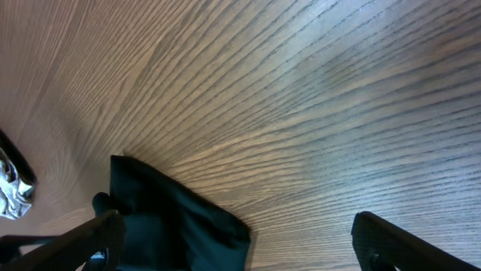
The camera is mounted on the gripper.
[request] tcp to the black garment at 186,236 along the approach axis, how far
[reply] ~19 centimetres
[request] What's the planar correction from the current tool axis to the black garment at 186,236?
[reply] left: 8 centimetres, down: 21 centimetres
